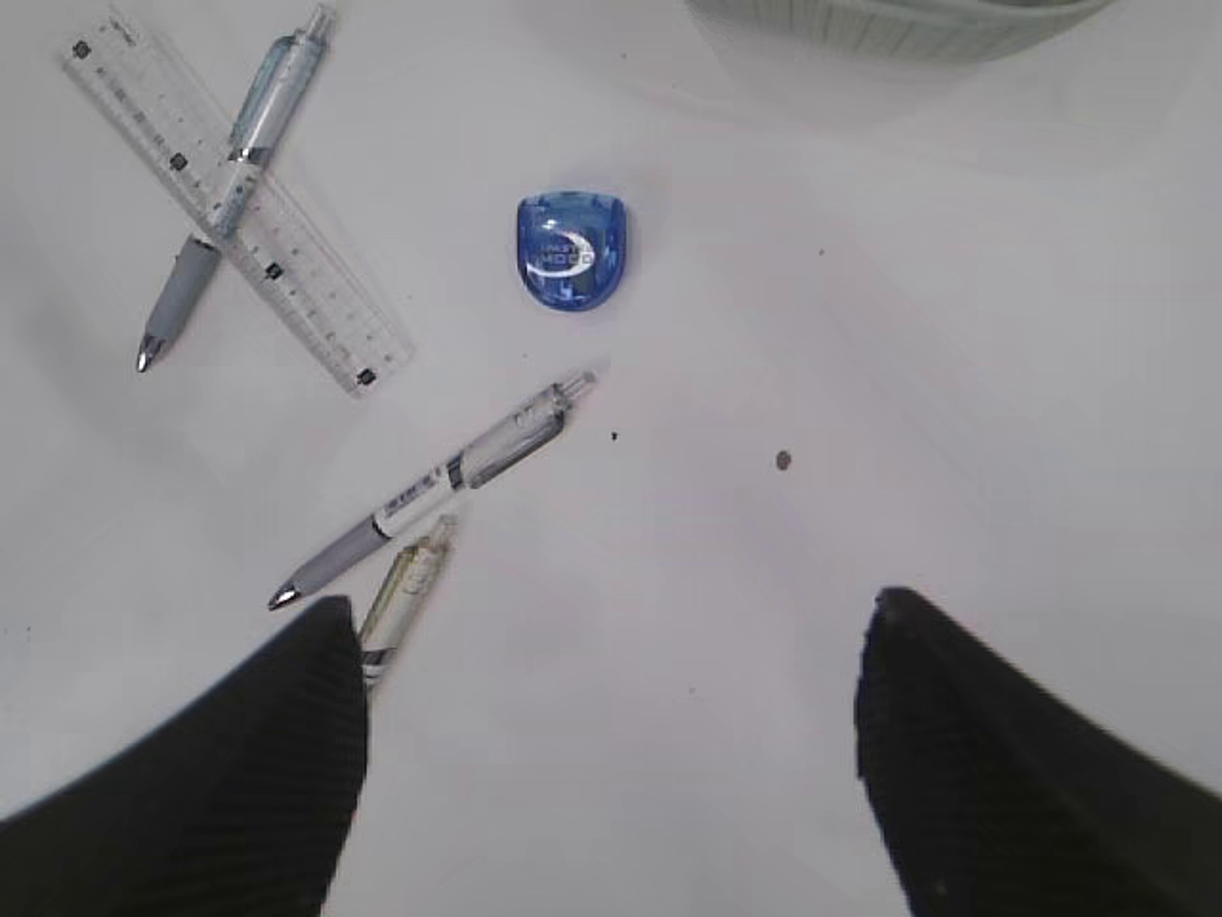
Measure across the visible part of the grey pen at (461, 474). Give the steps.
Actual size ≈ 15.1 cm
Endpoints: (270, 609), (595, 381)
Size in pixels = √((595 − 270)² + (609 − 381)²) = 397 px
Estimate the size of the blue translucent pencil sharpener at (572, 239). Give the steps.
Actual size ≈ 4.0 cm
Endpoints: (572, 191), (572, 310)
Size in pixels = 310 − 191 = 119 px
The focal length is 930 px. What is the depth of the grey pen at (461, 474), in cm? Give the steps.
Depth = focal length × actual size / size in pixels = 930 × 15.1 / 397 = 35.4 cm
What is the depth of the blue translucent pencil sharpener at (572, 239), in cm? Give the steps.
Depth = focal length × actual size / size in pixels = 930 × 4.0 / 119 = 31.3 cm
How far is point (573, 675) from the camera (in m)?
0.346
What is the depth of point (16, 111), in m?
0.359
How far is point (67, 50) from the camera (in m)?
0.353
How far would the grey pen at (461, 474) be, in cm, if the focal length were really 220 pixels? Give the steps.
Depth = focal length × actual size / size in pixels = 220 × 15.1 / 397 = 8.4 cm
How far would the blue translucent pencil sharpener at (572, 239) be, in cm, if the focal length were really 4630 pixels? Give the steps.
Depth = focal length × actual size / size in pixels = 4630 × 4.0 / 119 = 155.6 cm
